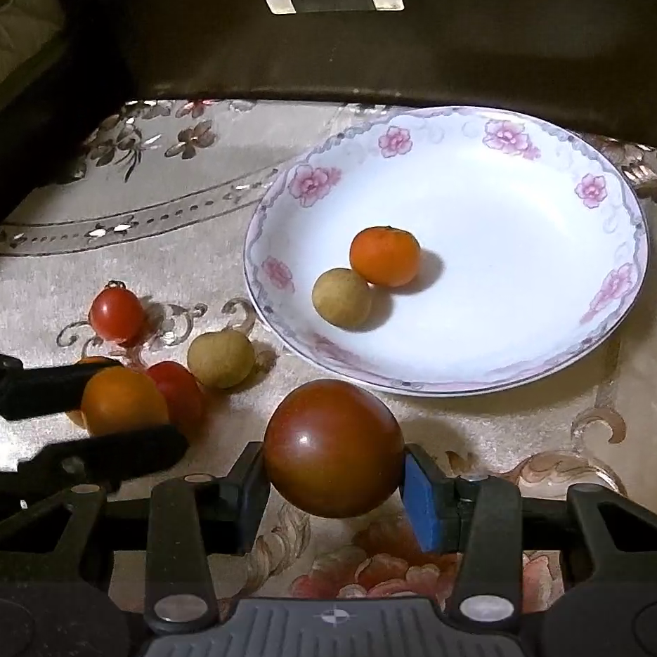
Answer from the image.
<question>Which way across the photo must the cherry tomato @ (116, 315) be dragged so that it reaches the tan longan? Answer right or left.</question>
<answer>right</answer>
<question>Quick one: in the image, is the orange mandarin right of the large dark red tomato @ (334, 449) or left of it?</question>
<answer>left</answer>
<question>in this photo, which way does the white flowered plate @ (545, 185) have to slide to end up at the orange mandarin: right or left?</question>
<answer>left</answer>
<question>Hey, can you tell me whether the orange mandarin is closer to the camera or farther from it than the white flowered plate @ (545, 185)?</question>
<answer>closer</answer>
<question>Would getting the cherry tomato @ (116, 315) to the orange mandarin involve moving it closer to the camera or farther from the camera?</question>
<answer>closer</answer>
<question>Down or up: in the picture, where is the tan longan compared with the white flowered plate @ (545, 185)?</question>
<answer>down</answer>
